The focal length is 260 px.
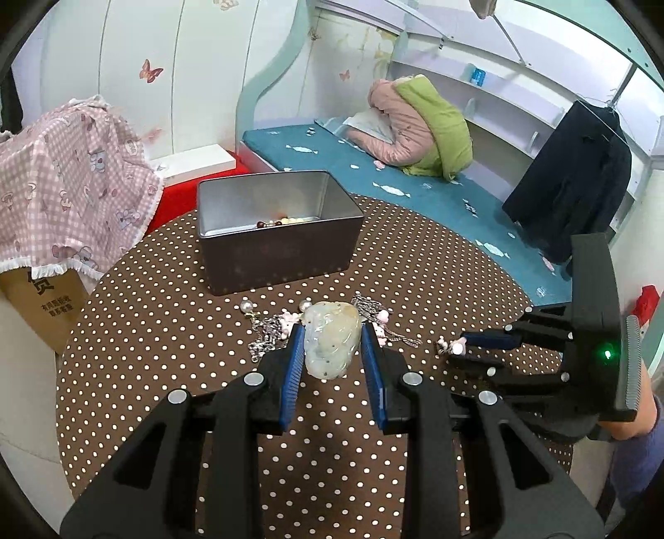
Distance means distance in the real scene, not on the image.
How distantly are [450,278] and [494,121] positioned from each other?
1.508 meters

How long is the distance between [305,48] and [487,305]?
161.0cm

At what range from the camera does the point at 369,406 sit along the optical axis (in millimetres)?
170

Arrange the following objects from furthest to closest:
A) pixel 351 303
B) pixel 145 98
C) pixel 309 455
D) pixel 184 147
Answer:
pixel 184 147 > pixel 145 98 > pixel 351 303 > pixel 309 455

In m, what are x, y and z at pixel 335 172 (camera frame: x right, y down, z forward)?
(0.015, -0.419, 1.076)

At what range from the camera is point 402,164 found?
1.228 metres

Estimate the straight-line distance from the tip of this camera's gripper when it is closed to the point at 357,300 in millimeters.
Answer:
111

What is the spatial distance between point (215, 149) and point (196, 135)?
0.151m

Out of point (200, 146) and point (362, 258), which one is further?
point (200, 146)

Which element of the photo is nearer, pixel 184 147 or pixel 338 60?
pixel 184 147

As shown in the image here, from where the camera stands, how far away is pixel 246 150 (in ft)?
4.027

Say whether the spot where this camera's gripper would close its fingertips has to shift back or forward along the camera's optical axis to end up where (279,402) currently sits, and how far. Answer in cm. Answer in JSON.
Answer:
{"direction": "back", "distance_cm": 6.0}

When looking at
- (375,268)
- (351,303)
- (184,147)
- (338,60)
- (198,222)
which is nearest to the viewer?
(198,222)

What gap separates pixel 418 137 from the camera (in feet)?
3.652

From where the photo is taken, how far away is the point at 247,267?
205 millimetres

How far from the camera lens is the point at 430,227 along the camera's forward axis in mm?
363

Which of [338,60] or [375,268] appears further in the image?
[338,60]

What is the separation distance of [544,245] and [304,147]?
1.371 metres

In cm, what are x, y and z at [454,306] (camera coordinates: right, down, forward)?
(13.7, 4.4, 25.9)

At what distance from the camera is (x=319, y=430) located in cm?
15.1

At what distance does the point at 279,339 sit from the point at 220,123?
141.8cm

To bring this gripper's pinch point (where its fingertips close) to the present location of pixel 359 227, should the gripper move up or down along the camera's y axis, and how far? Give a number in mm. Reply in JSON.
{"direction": "up", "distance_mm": 70}

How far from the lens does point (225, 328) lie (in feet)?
0.633

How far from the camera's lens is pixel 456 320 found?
0.245 m

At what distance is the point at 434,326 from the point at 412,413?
0.188 m

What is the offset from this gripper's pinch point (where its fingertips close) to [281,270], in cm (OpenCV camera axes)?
(-4.5, -3.1, 9.5)

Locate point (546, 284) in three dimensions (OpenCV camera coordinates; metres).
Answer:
(0.926, 0.077, 0.810)
